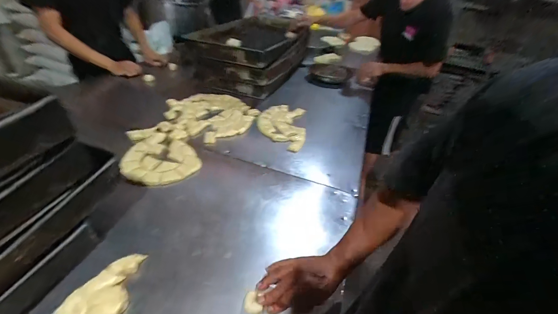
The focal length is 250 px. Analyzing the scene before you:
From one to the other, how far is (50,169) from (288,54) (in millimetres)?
1147

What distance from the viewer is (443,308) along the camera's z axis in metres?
0.286

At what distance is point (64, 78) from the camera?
2003mm

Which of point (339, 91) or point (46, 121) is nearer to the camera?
point (46, 121)

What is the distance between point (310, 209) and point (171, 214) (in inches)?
12.82

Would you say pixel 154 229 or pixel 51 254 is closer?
pixel 51 254

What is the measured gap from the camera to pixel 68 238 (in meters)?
0.416

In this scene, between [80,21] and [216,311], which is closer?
[216,311]

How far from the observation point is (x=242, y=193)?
2.104 feet

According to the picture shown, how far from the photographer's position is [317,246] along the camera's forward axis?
1.758 feet

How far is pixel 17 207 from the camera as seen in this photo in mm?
344

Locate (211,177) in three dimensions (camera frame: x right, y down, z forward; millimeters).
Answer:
(-181, 56, 673)

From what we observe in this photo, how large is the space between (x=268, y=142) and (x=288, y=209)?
0.886 ft

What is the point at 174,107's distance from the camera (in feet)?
2.956

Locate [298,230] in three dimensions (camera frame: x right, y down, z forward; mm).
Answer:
(45, 168, 571)

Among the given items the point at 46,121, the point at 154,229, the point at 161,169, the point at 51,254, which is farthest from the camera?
the point at 161,169

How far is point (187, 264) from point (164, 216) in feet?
0.432

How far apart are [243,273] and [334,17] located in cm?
165.3

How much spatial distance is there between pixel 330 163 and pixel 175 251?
0.484 metres

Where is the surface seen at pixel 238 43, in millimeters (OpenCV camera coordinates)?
(-192, -538, 1187)

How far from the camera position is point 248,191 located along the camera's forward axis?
25.43 inches

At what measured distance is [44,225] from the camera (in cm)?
38.0

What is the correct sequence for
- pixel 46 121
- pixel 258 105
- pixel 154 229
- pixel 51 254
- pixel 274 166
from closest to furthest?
1. pixel 46 121
2. pixel 51 254
3. pixel 154 229
4. pixel 274 166
5. pixel 258 105
